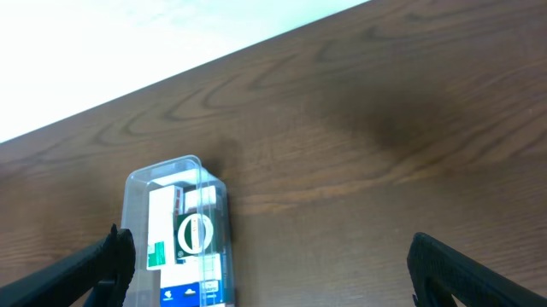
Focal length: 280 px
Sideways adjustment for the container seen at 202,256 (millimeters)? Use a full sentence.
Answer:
Measured sideways from the fingers, the position of the container seen at 202,256 is 99 millimetres to the left.
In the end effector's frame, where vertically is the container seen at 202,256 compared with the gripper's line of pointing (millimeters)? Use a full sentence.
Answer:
In the end effector frame, the vertical misalignment between the approach axis and the container seen at 202,256 is 224 millimetres down.
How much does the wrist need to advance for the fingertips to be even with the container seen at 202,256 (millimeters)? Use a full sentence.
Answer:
Moving straight along its axis, the tool tip reaches the level of the container seen at 202,256 after 221 millimetres.
